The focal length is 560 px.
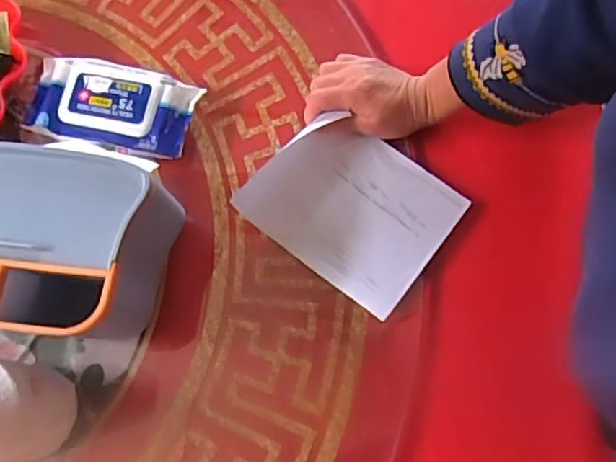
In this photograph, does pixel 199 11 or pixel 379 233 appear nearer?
pixel 379 233

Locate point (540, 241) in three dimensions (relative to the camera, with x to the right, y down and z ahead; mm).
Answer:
(227, 11, 533)

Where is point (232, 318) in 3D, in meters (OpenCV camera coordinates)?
(-0.072, 0.085, 0.556)

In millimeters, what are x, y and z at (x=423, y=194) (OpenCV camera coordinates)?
(115, -37, 552)

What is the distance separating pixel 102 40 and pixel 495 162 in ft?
1.510

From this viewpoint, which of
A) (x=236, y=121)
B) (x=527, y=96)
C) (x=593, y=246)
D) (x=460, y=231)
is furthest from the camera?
(x=236, y=121)

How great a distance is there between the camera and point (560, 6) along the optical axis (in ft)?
1.368

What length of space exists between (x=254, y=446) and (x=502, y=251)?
29.5 cm

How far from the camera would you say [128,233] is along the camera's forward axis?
0.454 m

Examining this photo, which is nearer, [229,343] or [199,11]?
[229,343]

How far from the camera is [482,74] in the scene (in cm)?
48.7

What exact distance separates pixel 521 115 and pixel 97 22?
0.483 m

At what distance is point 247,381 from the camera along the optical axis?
533 millimetres

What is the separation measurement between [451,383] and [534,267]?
5.36 inches

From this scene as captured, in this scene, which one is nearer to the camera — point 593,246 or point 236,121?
point 593,246

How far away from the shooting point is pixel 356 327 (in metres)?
0.532

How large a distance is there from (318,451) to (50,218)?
0.988 feet

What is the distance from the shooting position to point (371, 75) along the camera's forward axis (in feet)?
1.791

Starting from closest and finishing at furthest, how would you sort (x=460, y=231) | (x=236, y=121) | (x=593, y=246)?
(x=593, y=246)
(x=460, y=231)
(x=236, y=121)

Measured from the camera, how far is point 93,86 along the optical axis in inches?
22.92

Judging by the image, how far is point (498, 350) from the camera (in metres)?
0.509

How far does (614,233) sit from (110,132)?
467 millimetres

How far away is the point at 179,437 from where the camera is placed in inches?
20.80
